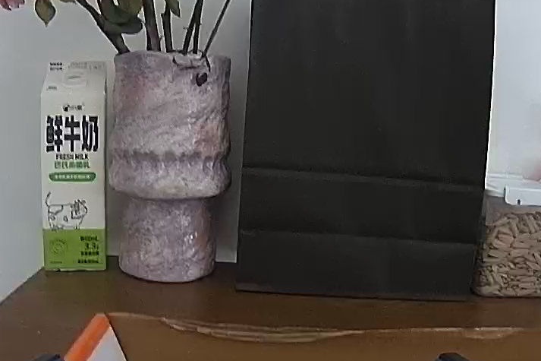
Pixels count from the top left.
The black paper bag at (366, 143) would fall on which page of a book spread, left or right, if the image is printed mirrored? left
Which vertical line of a 3x3 composition grid lies farther from the black paper bag at (366, 143): right or left? left
If the photo were mistakenly rotated 180 degrees and then flipped left-to-right, which side of centre would the milk carton at (73, 165) be on, right or left? left
